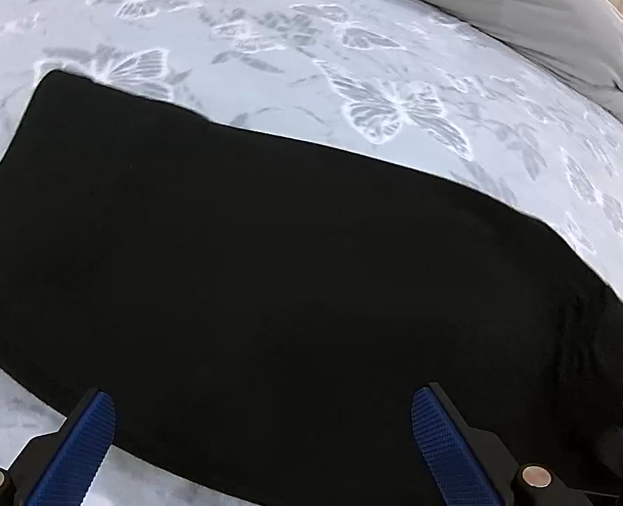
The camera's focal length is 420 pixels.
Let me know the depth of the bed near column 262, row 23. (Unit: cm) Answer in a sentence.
In this image, the depth of the bed near column 262, row 23 is roughly 41.6 centimeters.
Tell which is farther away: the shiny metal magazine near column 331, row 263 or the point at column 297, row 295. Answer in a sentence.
I don't see a shiny metal magazine.
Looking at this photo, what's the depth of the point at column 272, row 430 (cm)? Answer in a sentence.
The z-distance from the camera to the point at column 272, row 430 is 15.6 centimeters.
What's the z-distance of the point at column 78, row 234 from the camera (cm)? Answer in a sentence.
From the viewpoint of this photo, the point at column 78, row 234 is 17.6 centimeters away.
